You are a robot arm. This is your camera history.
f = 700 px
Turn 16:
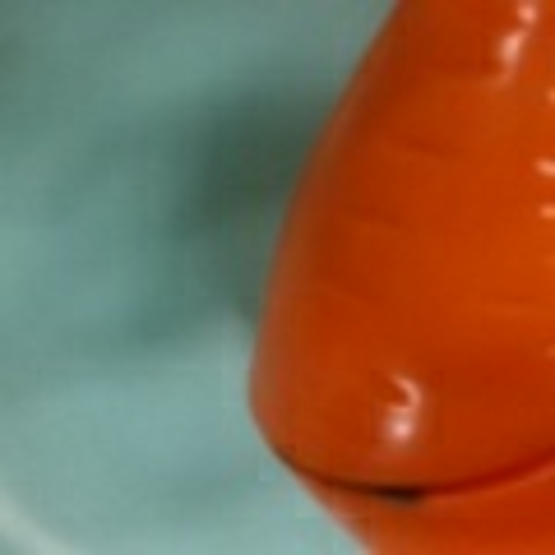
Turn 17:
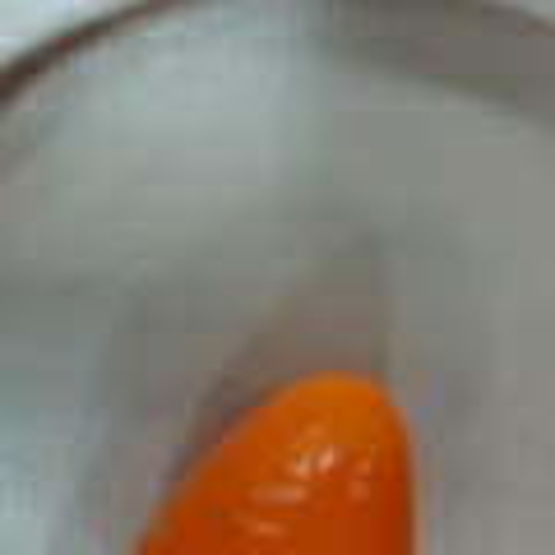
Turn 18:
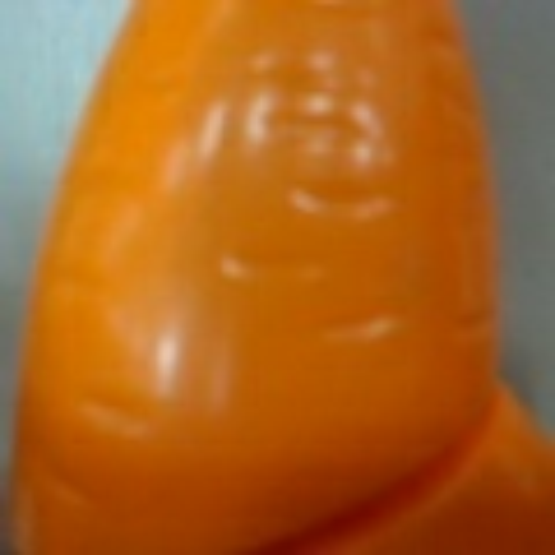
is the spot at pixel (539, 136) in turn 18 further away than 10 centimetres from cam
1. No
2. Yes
1.
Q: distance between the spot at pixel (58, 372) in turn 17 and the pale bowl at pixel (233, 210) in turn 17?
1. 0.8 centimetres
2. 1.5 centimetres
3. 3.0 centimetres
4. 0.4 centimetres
3.
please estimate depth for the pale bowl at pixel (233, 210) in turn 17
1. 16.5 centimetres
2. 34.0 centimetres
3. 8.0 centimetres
3.
